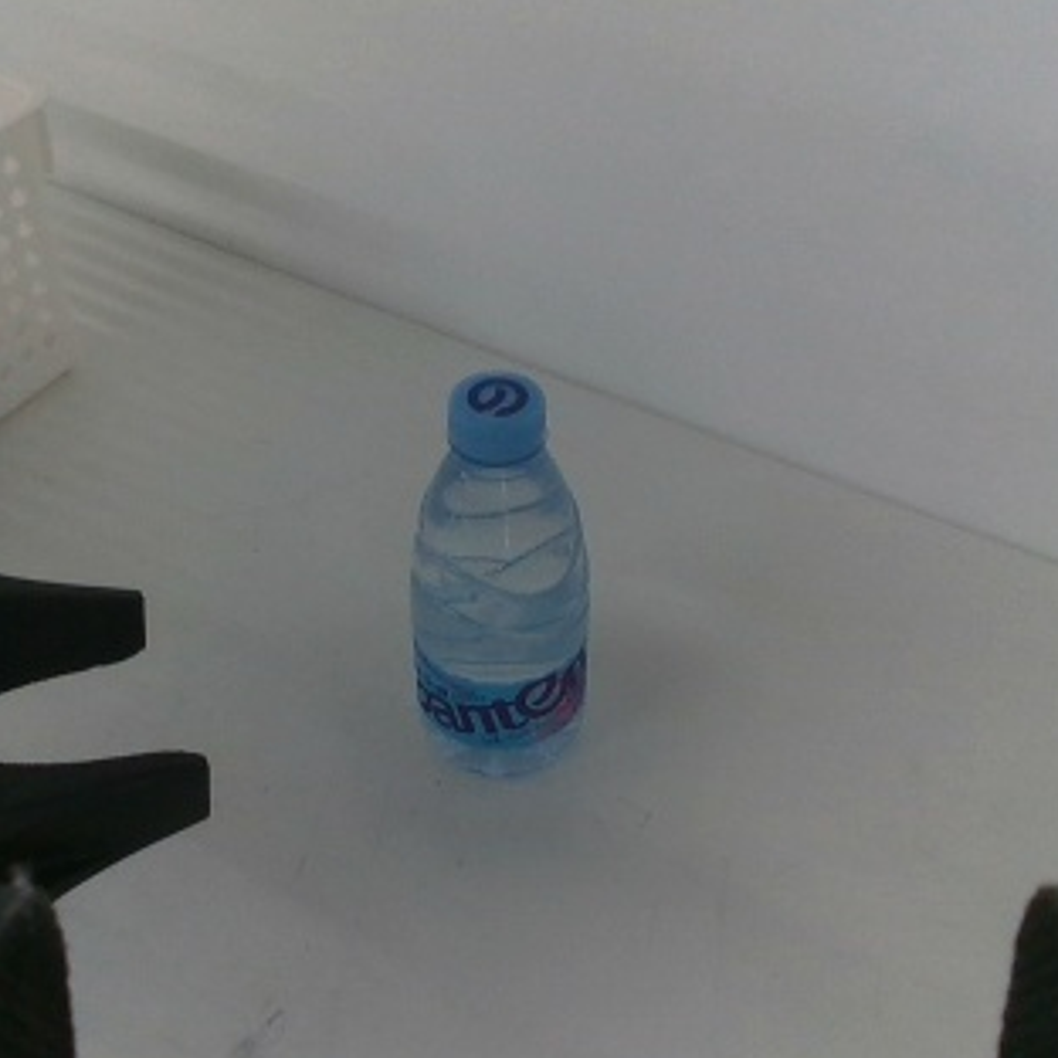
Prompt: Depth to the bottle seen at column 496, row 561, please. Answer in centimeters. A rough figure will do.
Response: Somewhere near 51 centimeters.

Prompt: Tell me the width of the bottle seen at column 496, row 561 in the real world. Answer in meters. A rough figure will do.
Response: My estimate is 0.06 meters.

